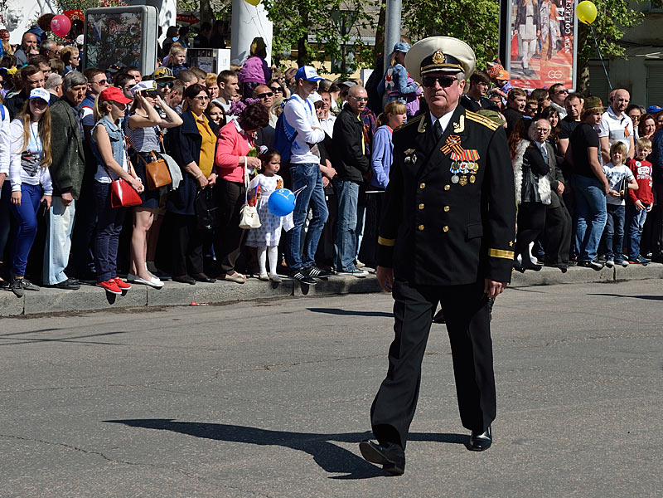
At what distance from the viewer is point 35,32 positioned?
19734mm

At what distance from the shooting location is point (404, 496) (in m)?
5.13

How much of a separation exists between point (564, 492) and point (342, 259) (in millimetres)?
8472

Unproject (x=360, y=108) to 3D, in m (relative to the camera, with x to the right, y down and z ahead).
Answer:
(0.34, -1.63, 13.50)

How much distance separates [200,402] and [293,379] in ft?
2.95

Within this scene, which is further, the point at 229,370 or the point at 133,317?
the point at 133,317

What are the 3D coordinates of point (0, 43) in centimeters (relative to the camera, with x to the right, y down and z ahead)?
(-532, -330, 1869)

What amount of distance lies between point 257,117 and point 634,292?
4.85 metres

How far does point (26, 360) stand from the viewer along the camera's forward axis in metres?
8.34

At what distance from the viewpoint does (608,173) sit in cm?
1530

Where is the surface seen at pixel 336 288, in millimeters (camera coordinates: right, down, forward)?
(61, 449, 13250)

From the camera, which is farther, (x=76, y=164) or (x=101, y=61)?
(x=101, y=61)

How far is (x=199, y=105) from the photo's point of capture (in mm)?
12297

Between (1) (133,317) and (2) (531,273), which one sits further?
(2) (531,273)

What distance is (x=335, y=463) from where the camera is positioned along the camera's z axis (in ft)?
18.5

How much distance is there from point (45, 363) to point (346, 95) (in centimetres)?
794

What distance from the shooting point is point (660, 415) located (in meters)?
6.73

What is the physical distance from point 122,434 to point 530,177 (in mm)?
8406

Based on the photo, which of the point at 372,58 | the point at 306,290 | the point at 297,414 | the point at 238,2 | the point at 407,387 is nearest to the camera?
the point at 407,387

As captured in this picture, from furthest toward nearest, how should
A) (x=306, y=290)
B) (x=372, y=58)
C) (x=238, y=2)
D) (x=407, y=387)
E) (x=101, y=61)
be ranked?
1. (x=372, y=58)
2. (x=238, y=2)
3. (x=101, y=61)
4. (x=306, y=290)
5. (x=407, y=387)

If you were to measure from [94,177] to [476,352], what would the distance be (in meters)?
6.43

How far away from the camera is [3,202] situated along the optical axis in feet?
36.1

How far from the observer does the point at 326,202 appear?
13352mm
